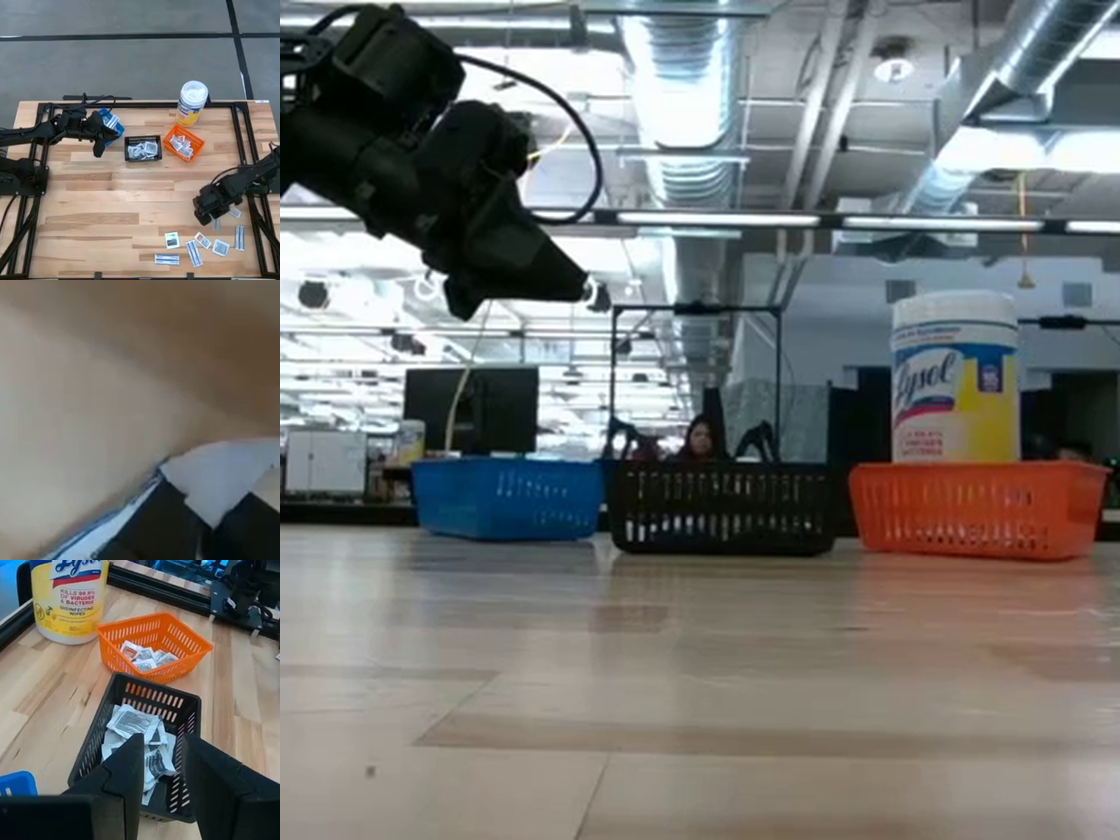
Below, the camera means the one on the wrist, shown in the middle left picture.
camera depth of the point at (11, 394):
92 millimetres
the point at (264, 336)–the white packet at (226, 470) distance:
27 millimetres
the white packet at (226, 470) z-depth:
97 millimetres
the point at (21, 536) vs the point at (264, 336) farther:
The point at (21, 536)
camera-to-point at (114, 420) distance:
93 millimetres
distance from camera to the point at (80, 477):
102 millimetres
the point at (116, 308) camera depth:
80 millimetres
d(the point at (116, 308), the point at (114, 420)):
21 millimetres
